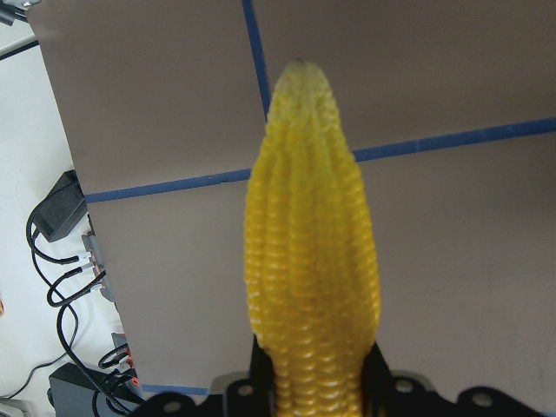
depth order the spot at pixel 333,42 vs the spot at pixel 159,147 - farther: spot at pixel 159,147
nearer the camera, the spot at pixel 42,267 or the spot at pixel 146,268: spot at pixel 146,268
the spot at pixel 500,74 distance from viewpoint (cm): 28.4
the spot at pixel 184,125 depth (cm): 38.1
